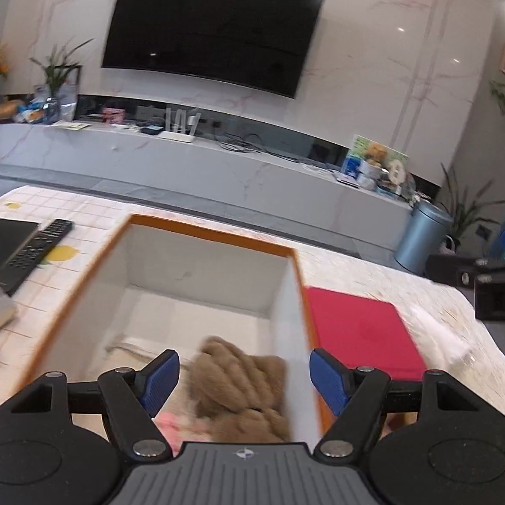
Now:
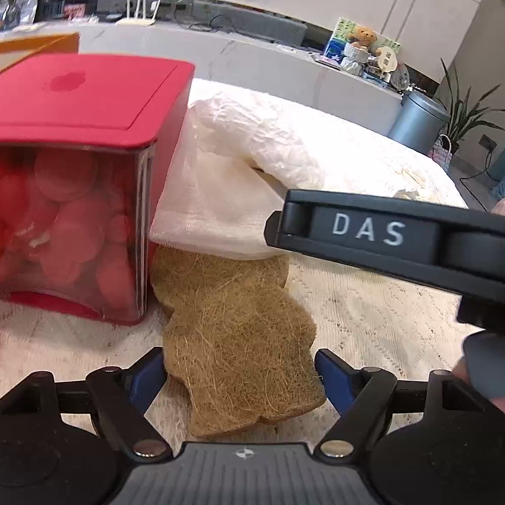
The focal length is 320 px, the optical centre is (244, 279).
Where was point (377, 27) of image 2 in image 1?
[387, 141]
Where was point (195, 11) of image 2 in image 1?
[229, 128]
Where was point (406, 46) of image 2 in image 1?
[412, 156]
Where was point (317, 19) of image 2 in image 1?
[337, 138]
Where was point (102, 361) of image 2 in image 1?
hidden
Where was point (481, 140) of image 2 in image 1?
[477, 230]
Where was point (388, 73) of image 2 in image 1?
[398, 185]
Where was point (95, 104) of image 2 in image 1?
[394, 355]
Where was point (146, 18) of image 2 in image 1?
[185, 133]
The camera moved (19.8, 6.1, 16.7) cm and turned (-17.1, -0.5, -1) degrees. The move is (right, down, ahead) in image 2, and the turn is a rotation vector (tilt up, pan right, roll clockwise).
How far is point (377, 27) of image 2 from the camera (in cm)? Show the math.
In image 1: (387, 141)
Lens distortion: too large to triangulate
Estimated depth ≈ 119.4 cm
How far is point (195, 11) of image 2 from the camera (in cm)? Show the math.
In image 1: (229, 128)
Lens distortion: too large to triangulate
Estimated depth ≈ 122.8 cm
